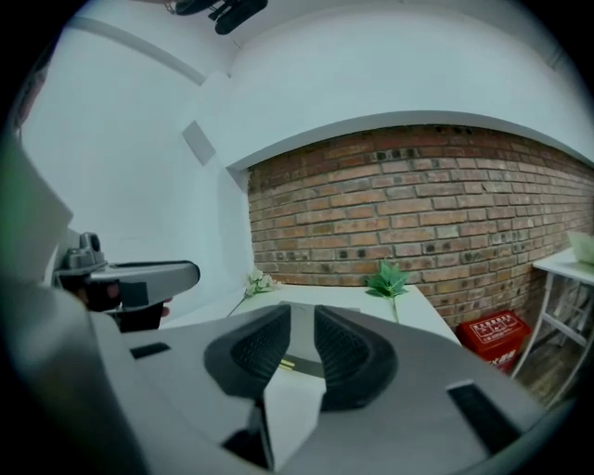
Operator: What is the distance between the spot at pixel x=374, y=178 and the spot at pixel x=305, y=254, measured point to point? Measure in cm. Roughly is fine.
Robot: approx. 46 centimetres
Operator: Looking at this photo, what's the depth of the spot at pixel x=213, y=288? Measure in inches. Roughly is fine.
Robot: approx. 25 inches
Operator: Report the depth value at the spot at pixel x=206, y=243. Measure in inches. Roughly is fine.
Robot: approx. 26 inches
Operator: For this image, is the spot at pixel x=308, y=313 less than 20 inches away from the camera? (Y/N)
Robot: Y
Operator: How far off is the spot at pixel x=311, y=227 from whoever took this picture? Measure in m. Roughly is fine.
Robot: approx. 0.65 metres
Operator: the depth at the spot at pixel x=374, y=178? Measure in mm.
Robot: approx. 538 millimetres
